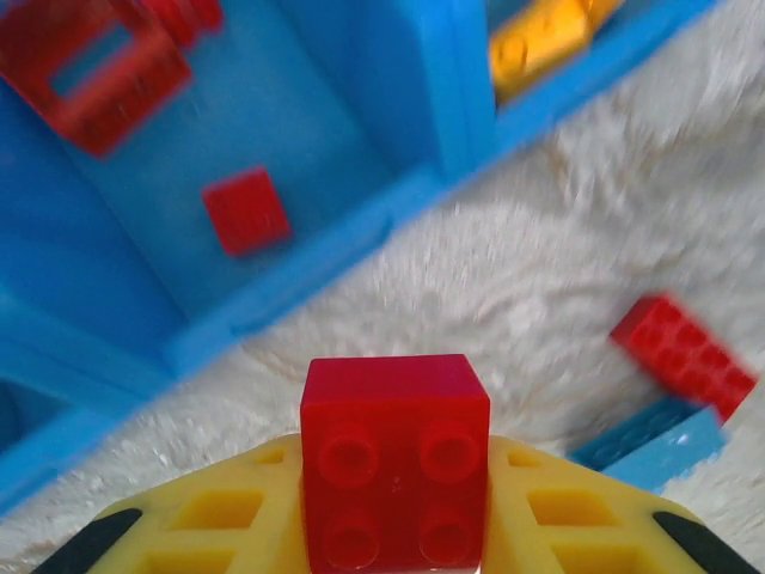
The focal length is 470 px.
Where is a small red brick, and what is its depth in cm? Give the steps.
Pixel: (245, 209)
Edge pixels: (233, 176), (260, 247)
Apparent size = √((260 - 233)² + (247 - 176)²) = 76 px
True size ≈ 3.5 cm
Depth = focal length × true size / apparent size = 470 × 3.5 / 76 = 21.6 cm
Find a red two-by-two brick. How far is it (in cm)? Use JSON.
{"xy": [395, 460], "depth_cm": 7.7}
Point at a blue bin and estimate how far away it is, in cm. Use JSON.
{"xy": [395, 84], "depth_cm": 16.5}
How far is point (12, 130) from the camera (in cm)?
19.6
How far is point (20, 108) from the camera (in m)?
0.213
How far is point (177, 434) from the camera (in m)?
0.225
